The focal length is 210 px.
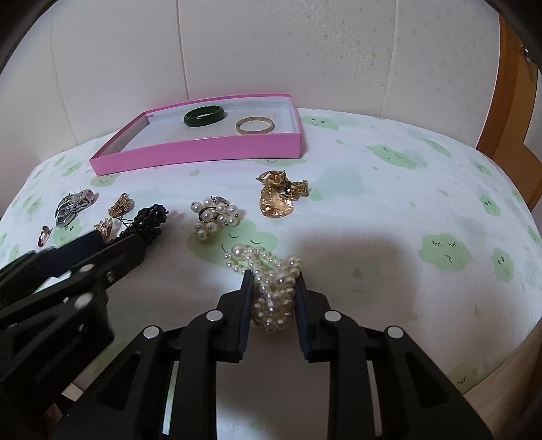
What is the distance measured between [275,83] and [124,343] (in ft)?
1.361

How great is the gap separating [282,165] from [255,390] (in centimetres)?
19.7

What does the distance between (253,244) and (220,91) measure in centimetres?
33.2

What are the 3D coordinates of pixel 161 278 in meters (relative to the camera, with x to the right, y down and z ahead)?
(-0.076, 0.036, 0.128)

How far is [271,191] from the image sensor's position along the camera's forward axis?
17.1cm

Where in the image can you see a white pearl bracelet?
[271,284]

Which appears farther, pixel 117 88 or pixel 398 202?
pixel 117 88

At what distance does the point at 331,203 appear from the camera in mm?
172

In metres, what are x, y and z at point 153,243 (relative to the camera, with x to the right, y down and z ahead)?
(-0.093, 0.013, 0.148)

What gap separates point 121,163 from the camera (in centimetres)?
21.3

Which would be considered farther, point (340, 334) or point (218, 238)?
point (218, 238)

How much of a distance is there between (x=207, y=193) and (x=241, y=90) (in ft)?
0.869

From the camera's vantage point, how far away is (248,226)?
15.8 centimetres

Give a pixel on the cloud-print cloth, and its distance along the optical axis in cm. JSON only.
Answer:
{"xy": [390, 210], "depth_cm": 16.7}

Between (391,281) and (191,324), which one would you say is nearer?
(191,324)

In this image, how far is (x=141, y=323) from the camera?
0.106m

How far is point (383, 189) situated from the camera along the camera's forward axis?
0.611 ft

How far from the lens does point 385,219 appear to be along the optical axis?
16.0 cm

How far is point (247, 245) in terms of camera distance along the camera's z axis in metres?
0.144
